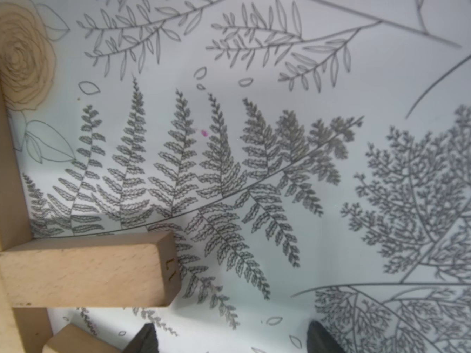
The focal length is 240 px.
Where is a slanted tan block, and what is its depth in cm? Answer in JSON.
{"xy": [109, 270], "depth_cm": 9.1}
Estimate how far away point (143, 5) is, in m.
0.086
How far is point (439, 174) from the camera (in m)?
0.079
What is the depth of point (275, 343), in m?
0.101
